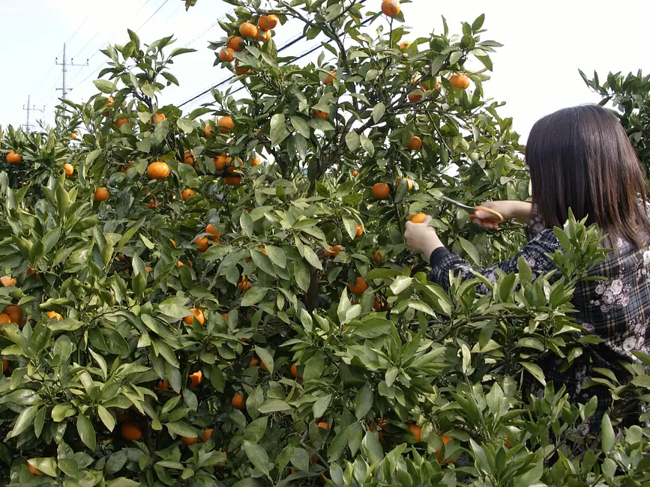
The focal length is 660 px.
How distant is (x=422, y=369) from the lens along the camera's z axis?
130 cm

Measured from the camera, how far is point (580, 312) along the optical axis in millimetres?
1597

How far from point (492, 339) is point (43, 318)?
1013mm

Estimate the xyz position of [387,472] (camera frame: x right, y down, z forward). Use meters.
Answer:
(0.11, 0.40, 1.18)

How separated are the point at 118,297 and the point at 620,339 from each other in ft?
3.91

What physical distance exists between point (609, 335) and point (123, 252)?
1257 millimetres

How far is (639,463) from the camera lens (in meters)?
1.17

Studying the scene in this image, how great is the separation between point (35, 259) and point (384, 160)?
3.57 ft

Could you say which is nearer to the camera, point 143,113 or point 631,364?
point 631,364

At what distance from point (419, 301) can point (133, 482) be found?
76 cm

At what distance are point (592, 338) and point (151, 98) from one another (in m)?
1.42

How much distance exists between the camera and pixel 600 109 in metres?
1.69

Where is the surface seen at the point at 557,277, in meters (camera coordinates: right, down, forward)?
(0.58, 0.08, 1.69)

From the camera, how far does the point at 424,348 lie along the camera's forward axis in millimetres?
1338

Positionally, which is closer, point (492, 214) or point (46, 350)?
point (46, 350)

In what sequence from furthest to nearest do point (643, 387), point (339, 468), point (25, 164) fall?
point (25, 164) > point (643, 387) > point (339, 468)

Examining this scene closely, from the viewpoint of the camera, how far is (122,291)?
59.1 inches

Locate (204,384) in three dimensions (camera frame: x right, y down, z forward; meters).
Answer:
(-0.34, 0.40, 1.85)

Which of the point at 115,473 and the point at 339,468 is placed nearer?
the point at 339,468

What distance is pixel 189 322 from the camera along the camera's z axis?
1685mm

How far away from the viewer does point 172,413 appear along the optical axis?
1614 mm

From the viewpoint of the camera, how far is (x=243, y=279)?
6.37 feet

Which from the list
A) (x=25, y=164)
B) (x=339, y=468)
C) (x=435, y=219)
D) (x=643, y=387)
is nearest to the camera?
(x=339, y=468)
